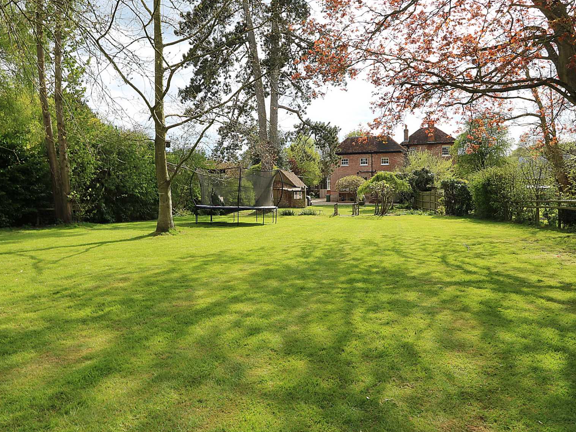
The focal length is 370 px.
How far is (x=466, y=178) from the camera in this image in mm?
21096

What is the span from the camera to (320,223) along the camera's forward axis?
1433 centimetres

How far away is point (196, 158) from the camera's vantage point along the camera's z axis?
1841cm

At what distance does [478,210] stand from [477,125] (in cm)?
631

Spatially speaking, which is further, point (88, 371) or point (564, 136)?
point (564, 136)

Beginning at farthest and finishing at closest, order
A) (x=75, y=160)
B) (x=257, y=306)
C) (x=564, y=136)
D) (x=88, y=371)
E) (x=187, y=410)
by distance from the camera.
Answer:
(x=564, y=136), (x=75, y=160), (x=257, y=306), (x=88, y=371), (x=187, y=410)

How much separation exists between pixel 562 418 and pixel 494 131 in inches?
478

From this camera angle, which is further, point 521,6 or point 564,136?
point 564,136

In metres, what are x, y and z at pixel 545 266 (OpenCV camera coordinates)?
(3.79, 0.75, 5.58)

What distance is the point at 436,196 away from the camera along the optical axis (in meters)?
21.9

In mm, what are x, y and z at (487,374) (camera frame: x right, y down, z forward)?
(1265, 1013, 2400)

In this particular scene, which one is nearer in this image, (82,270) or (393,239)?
(82,270)

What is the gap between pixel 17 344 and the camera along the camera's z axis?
2777 millimetres

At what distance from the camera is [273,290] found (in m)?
4.27

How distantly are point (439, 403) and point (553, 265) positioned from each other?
476cm

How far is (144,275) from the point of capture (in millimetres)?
5003

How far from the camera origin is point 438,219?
666 inches

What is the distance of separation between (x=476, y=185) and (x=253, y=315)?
14467 millimetres

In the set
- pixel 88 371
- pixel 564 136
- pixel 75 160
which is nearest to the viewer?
pixel 88 371

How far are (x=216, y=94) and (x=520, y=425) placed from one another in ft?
61.4

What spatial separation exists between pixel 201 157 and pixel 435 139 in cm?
3843

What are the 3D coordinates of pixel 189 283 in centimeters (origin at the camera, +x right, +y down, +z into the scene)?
(-125, 85, 461)

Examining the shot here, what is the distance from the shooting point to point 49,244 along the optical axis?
786 centimetres
